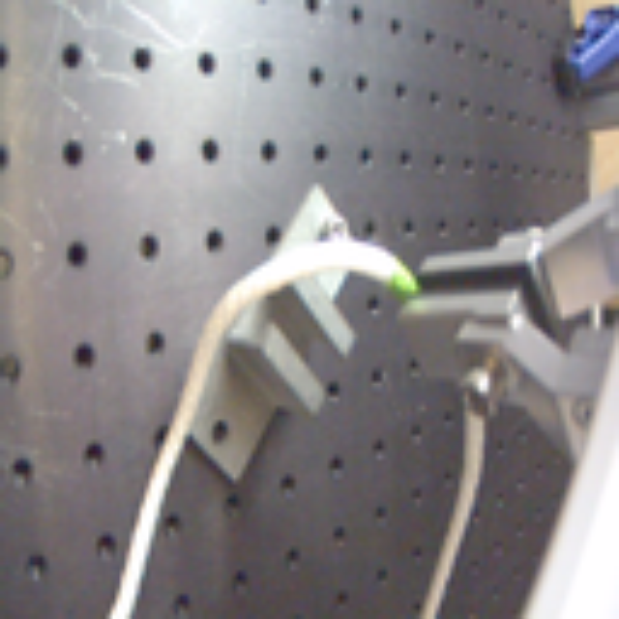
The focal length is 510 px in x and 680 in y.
<question>In terms of distance from the camera, does the surface at (x=408, y=568) exceed the surface at (x=273, y=224)? Reply YES or NO.</question>
<answer>YES.</answer>
<question>What's the front-to-back distance from the surface at (x=55, y=108) to the surface at (x=389, y=215), relative to the camera?</question>
<answer>~8.6 cm.</answer>
<question>So how far is the surface at (x=408, y=568) from the surface at (x=389, y=215)?</question>
<answer>~13.5 cm.</answer>
